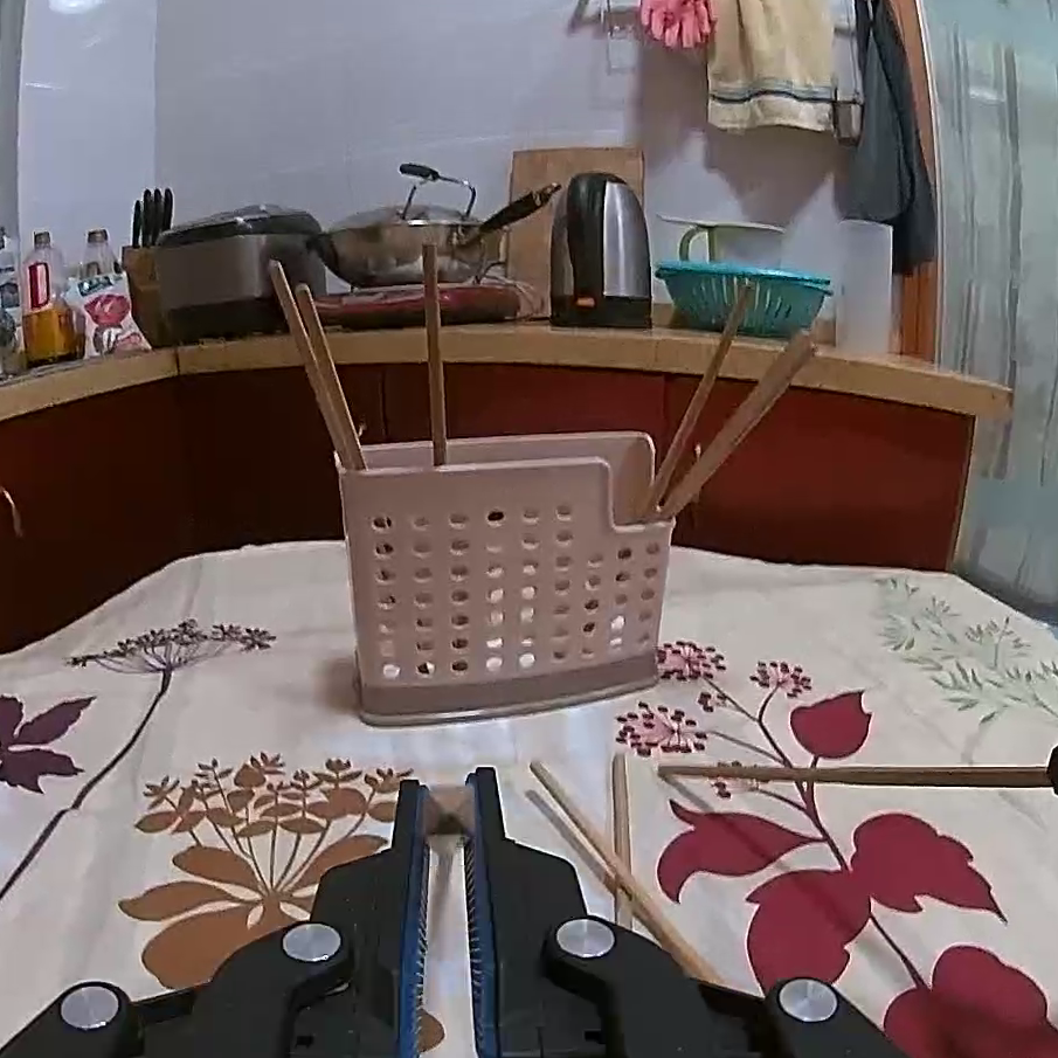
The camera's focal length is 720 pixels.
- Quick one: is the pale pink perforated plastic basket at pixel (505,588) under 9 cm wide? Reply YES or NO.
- NO
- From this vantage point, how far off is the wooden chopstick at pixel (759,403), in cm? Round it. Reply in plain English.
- The wooden chopstick at pixel (759,403) sits 34 cm from the camera.
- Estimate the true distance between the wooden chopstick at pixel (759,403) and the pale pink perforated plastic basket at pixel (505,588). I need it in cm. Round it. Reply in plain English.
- The distance separating the wooden chopstick at pixel (759,403) and the pale pink perforated plastic basket at pixel (505,588) is roughly 17 cm.
